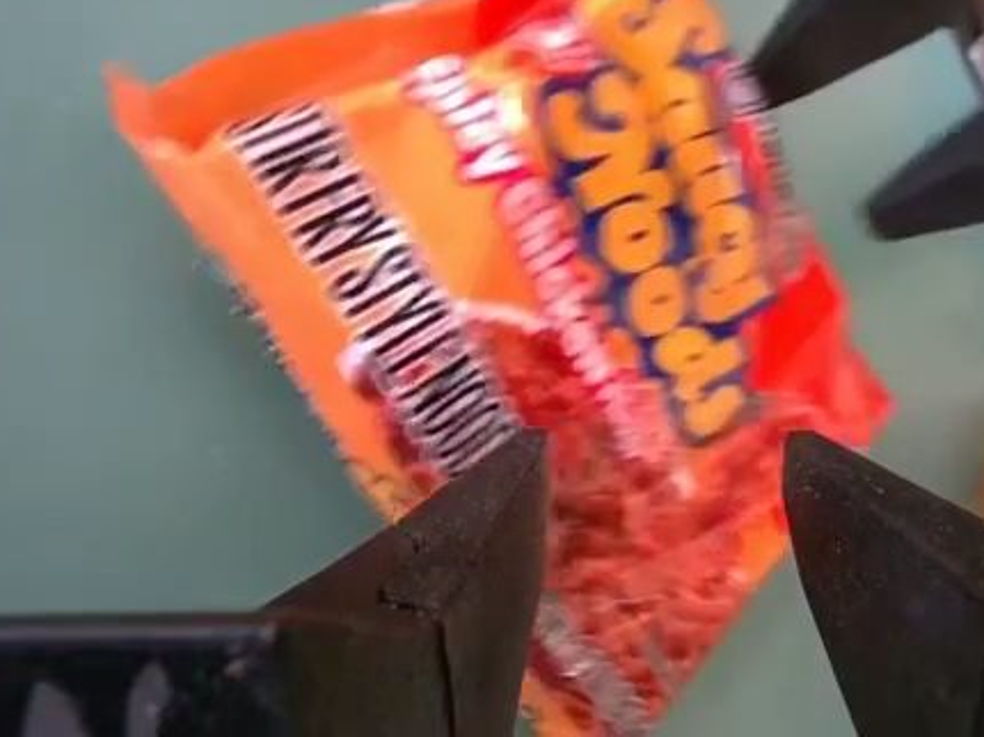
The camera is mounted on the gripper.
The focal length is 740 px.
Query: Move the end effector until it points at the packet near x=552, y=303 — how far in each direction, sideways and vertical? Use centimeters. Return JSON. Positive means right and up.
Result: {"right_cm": -1.8, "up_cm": 1.8}
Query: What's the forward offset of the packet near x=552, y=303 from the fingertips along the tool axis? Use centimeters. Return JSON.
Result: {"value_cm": 2.0}
